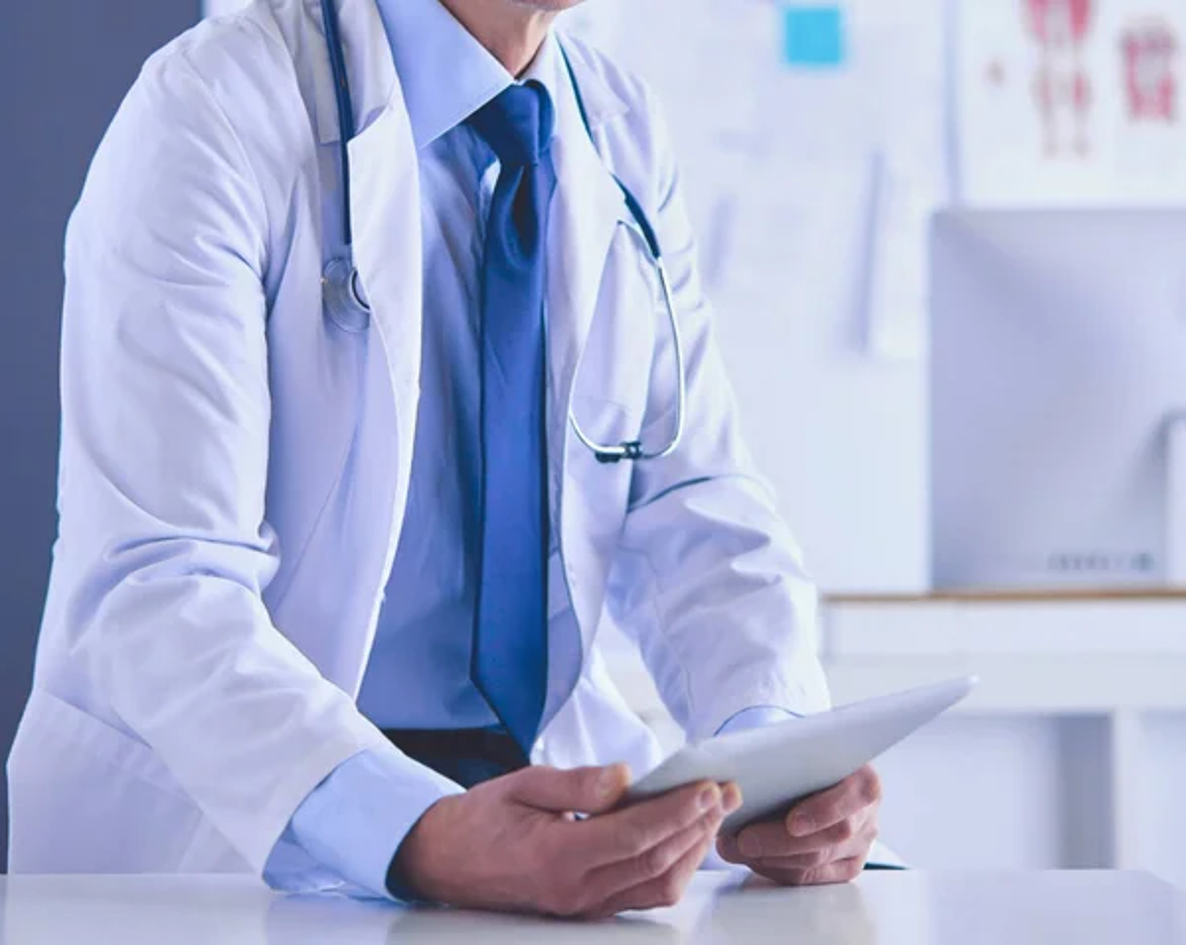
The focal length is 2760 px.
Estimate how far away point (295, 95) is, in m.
2.06
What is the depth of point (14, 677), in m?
3.16
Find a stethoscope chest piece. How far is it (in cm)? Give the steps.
Location: (344, 297)
Edges: (333, 259), (356, 331)
Size in pixels = √((356 - 333)² + (331 - 259)²) = 76 px
True size ≈ 5.5 cm
Distance from the camera = focal length × true size / size in pixels = 2760 × 5.5 / 76 = 199.7 cm
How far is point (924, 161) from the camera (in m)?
4.06
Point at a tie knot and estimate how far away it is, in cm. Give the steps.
Location: (516, 123)
Edges: (499, 159), (540, 85)
Size in pixels = √((540 - 499)² + (159 - 85)²) = 85 px
True size ≈ 6.6 cm
Distance from the camera = focal length × true size / size in pixels = 2760 × 6.6 / 85 = 214.3 cm
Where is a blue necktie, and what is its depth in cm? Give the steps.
Location: (516, 416)
Edges: (516, 89), (522, 748)
Size in pixels = √((522 - 516)² + (748 - 89)²) = 659 px
True size ≈ 50.1 cm
Distance from the camera = focal length × true size / size in pixels = 2760 × 50.1 / 659 = 209.8 cm
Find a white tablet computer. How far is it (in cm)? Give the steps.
Location: (799, 752)
Edges: (629, 799), (973, 685)
Size in pixels = √((973 - 629)² + (799 - 685)²) = 362 px
True size ≈ 22.0 cm
Distance from the camera = focal length × true size / size in pixels = 2760 × 22.0 / 362 = 167.7 cm
